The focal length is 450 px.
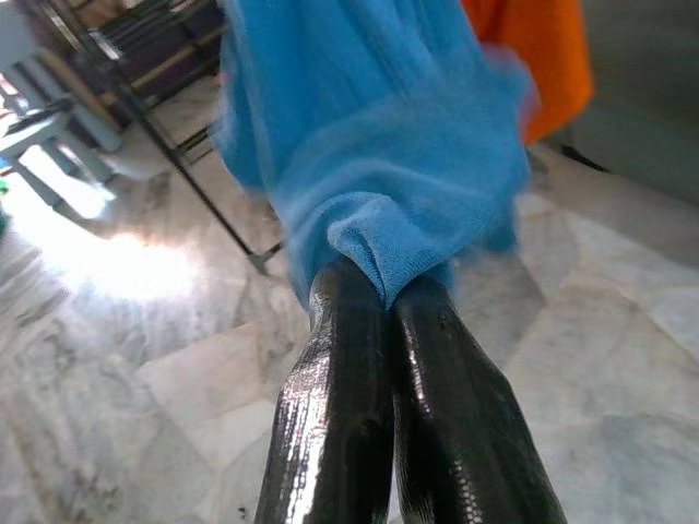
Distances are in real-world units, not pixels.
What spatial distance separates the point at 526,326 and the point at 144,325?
3.014 feet

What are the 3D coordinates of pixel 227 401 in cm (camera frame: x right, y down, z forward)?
(-25.6, 28.9, 90.8)

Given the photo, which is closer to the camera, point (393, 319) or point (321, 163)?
point (393, 319)

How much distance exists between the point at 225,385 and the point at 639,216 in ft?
3.00

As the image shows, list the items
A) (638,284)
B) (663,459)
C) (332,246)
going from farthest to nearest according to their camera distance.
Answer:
1. (638,284)
2. (663,459)
3. (332,246)

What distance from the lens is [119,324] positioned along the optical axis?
1163mm

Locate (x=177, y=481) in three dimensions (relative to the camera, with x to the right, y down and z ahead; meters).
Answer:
(-0.334, 0.424, 0.838)

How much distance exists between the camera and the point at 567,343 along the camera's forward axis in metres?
0.77

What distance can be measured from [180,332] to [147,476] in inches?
12.94

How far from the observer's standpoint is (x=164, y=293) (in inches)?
46.61

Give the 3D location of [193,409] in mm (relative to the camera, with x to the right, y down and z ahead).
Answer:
(-331, 311, 920)

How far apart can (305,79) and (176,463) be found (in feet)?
2.98

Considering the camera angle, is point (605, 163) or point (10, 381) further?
point (10, 381)

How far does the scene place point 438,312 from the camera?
71mm

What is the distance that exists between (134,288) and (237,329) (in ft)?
1.38

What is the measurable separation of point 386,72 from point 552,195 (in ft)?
3.01

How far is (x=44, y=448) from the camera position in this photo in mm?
988

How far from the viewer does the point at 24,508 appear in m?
0.91

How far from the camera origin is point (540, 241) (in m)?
0.90

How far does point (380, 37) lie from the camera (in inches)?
5.48

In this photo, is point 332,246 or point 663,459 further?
point 663,459

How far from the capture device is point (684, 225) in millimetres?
825

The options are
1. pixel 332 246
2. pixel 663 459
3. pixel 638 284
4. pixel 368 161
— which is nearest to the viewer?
pixel 332 246
